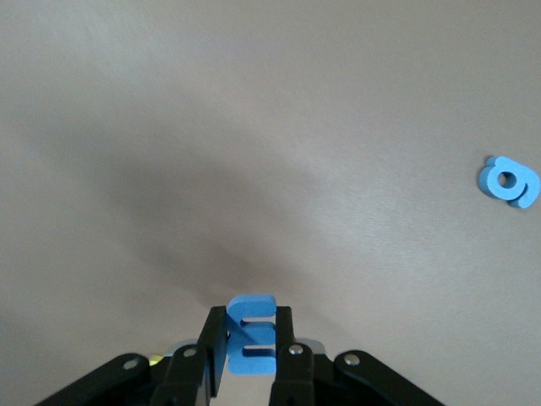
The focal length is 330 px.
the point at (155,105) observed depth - 19.7 cm
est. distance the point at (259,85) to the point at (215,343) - 14.4 cm
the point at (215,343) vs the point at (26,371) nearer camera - The point at (215,343)
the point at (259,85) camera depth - 19.6 cm
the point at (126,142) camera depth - 19.9 cm
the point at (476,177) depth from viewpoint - 19.8 cm
